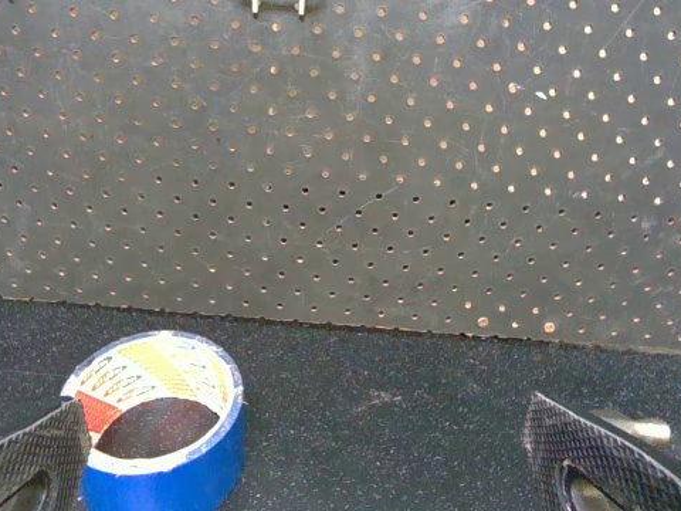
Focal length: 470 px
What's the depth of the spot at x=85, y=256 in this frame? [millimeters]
333
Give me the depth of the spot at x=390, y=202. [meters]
0.325
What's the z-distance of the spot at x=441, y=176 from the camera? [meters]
0.320
